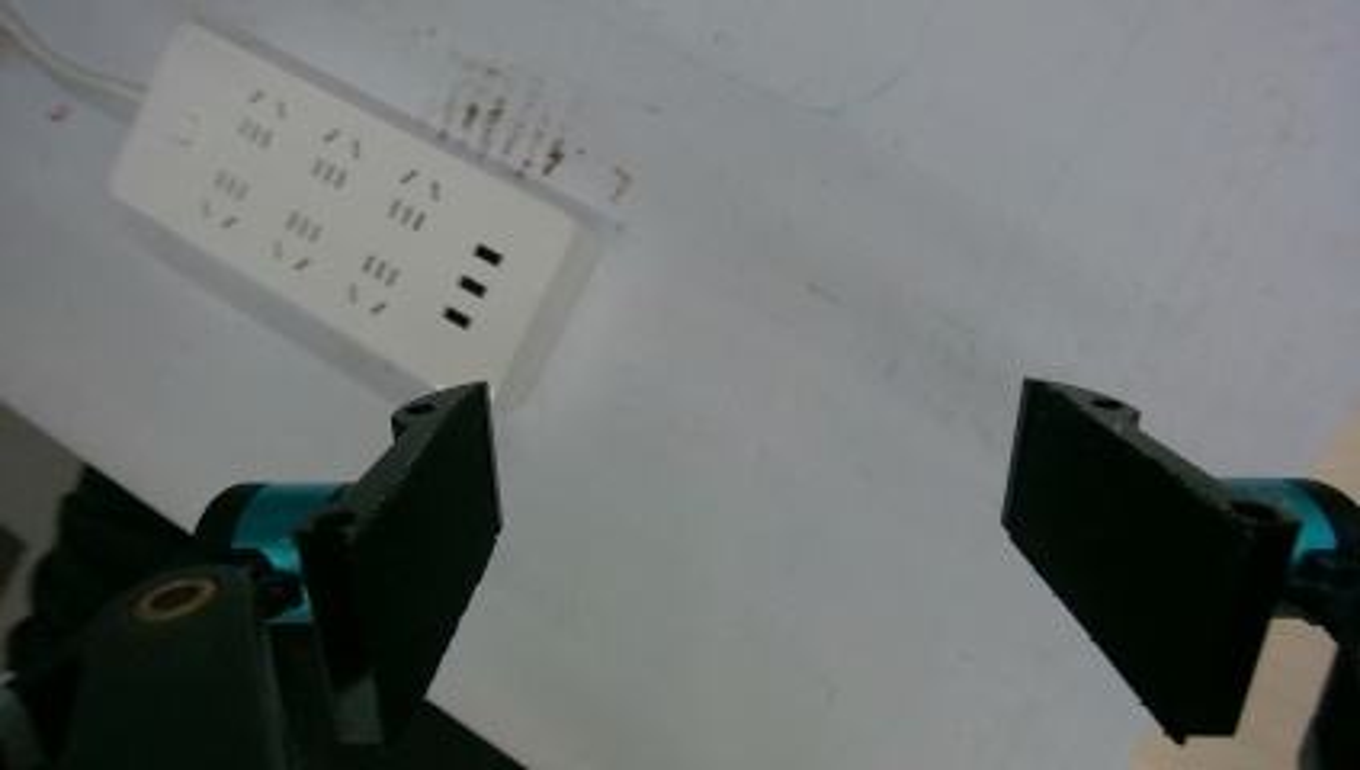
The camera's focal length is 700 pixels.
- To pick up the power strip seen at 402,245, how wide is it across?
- 8.6 centimeters
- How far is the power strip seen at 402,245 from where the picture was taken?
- 28.3 centimeters
